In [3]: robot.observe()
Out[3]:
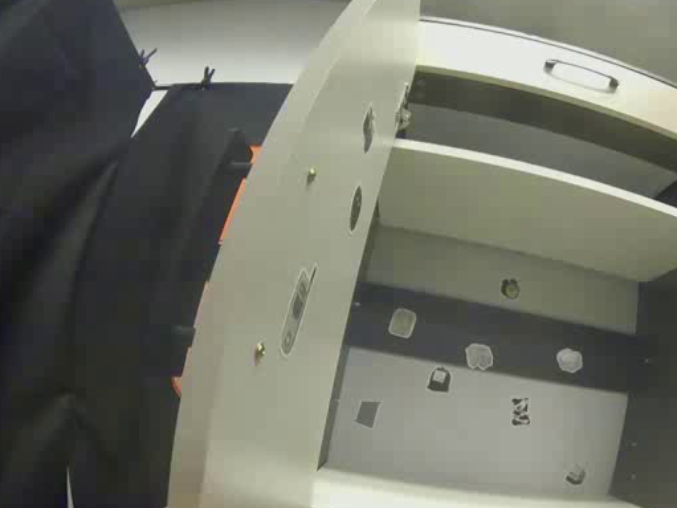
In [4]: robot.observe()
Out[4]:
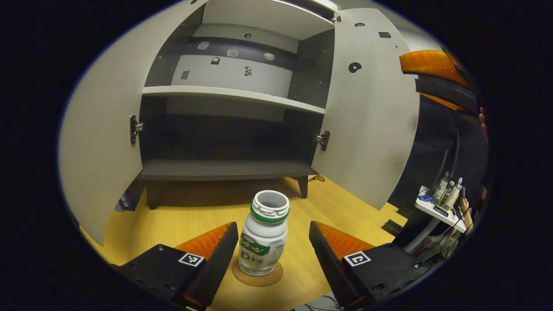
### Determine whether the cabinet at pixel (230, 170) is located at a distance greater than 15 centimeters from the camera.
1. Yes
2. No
1. Yes

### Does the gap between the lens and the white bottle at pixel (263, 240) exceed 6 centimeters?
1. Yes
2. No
1. Yes

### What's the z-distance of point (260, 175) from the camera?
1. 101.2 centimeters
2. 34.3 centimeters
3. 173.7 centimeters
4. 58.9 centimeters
2. 34.3 centimeters

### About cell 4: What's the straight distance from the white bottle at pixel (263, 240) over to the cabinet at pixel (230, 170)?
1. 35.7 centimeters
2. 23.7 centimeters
2. 23.7 centimeters

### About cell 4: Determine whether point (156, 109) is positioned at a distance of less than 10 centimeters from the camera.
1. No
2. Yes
1. No

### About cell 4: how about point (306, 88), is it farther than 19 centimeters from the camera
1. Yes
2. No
1. Yes

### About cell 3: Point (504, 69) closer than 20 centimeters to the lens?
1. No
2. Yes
1. No

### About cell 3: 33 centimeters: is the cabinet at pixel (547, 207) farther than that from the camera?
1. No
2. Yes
2. Yes

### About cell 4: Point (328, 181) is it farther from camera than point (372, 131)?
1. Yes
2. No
1. Yes

